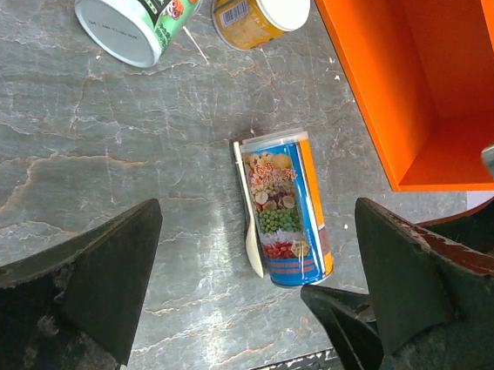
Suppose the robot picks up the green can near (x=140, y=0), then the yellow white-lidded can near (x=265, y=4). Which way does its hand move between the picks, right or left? right
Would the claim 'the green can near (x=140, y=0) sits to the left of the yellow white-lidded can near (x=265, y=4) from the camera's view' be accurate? yes
